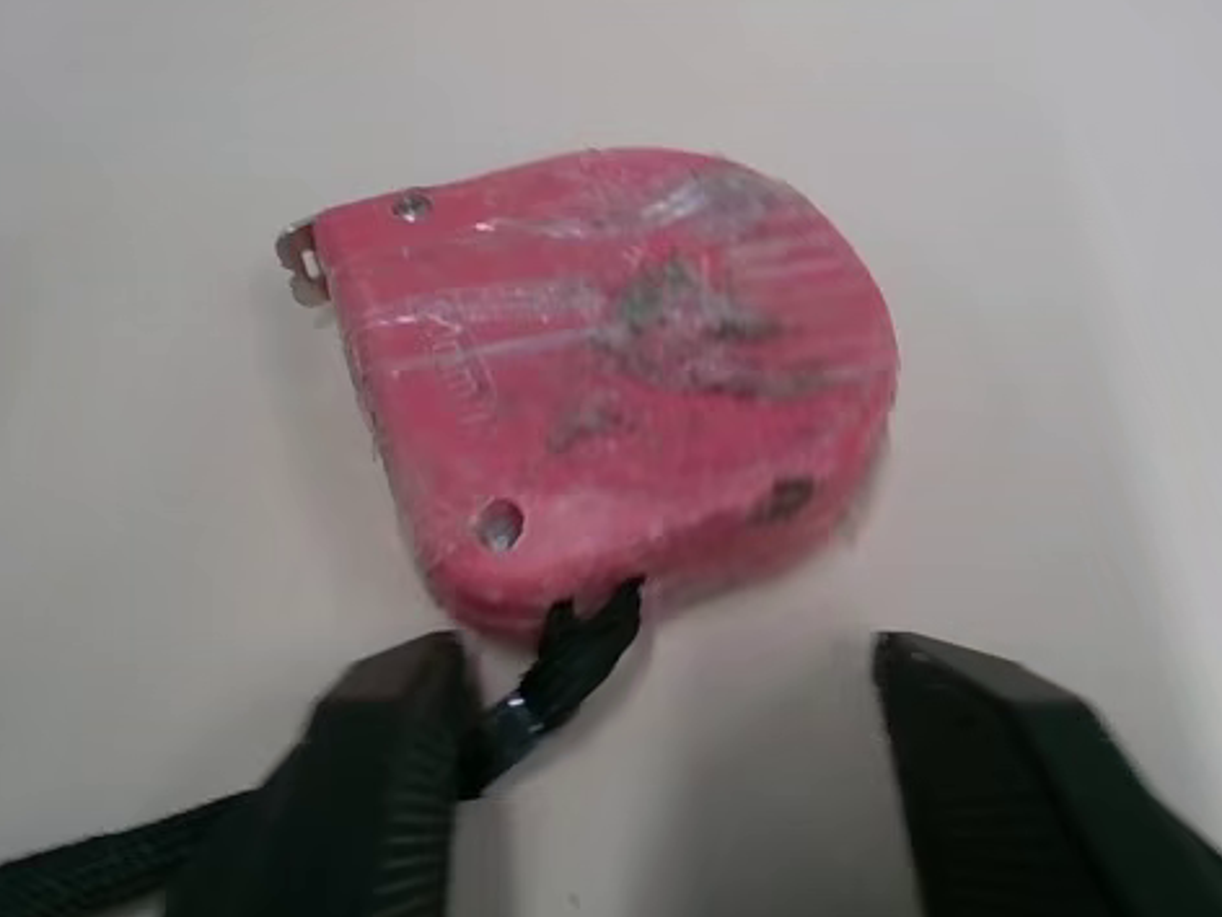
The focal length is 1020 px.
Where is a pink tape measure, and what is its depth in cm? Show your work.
Location: (620, 356)
Opposite edges: (379, 450), (878, 293)
Span in pixels = √((878 − 379)² + (450 − 293)²) = 523 px
Real span ≈ 5.7 cm
Distance = focal length × real span / span in pixels = 1020 × 5.7 / 523 = 11.1 cm
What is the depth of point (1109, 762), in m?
0.070
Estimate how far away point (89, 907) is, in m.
0.091
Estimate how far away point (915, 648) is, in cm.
9.9
